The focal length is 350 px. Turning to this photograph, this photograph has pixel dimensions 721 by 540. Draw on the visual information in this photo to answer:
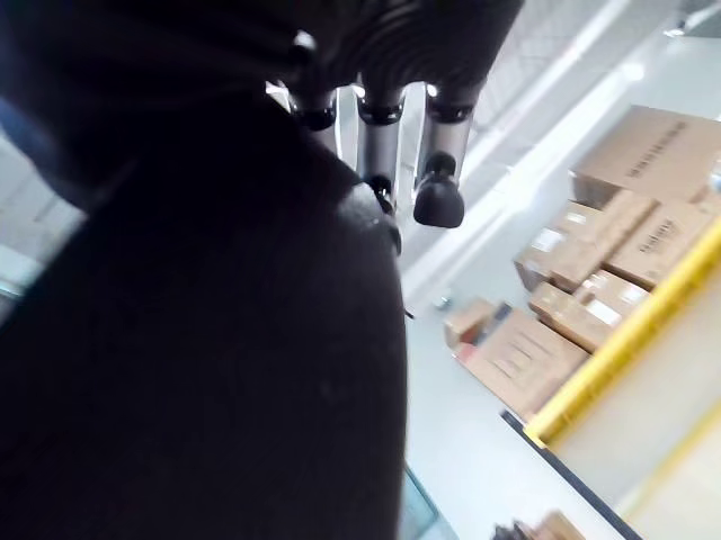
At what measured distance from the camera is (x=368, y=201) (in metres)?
0.083

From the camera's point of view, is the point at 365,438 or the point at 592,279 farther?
the point at 592,279

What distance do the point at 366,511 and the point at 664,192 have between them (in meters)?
2.149

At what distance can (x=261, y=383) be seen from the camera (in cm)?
6.2

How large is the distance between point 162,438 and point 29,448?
0.020m

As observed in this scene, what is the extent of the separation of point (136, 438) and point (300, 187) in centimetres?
5.5

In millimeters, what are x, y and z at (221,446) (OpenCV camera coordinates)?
(-21, 28, 61)

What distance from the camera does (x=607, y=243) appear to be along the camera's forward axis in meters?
1.591

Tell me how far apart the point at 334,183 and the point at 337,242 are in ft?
0.041

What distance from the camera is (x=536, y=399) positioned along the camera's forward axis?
5.050 feet

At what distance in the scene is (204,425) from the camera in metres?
0.064

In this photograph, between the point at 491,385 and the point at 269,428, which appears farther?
the point at 491,385

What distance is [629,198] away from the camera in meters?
1.652

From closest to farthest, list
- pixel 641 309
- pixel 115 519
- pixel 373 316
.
pixel 115 519 → pixel 373 316 → pixel 641 309

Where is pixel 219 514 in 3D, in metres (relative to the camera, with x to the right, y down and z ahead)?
(-0.022, 0.039, 0.060)

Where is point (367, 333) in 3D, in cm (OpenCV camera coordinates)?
(0.6, 1.1, 8.3)

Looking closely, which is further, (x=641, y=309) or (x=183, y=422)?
(x=641, y=309)

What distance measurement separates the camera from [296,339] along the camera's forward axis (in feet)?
0.225

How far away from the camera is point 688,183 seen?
1537 mm

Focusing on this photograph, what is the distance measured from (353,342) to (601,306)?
177.7cm

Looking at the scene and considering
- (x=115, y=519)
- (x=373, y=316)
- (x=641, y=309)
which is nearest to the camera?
(x=115, y=519)

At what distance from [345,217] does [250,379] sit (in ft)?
0.124

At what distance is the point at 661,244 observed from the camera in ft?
4.839
